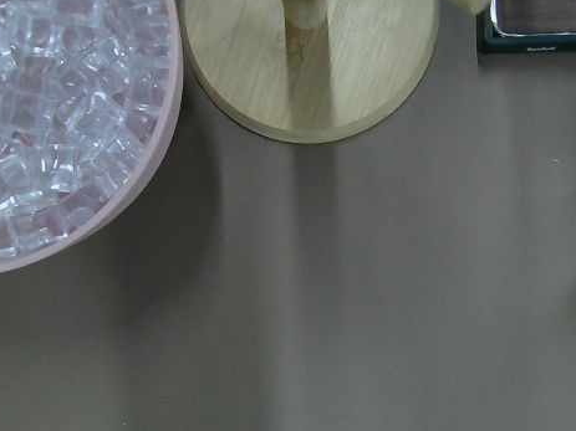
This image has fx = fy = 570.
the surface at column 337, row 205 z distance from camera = 34.6 centimeters
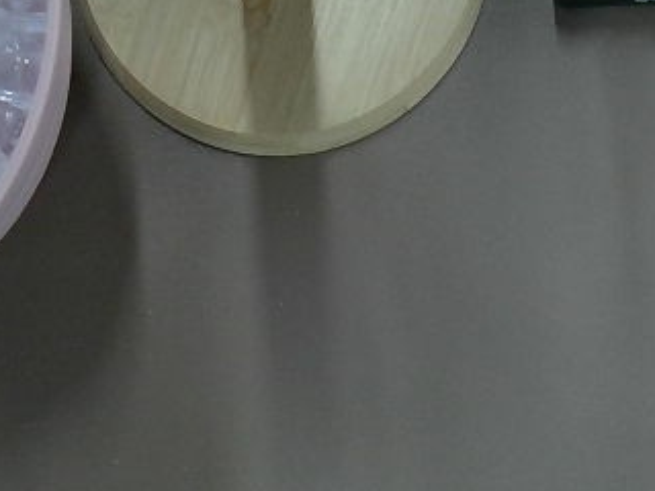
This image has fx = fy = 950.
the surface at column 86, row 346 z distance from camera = 34.7 centimeters
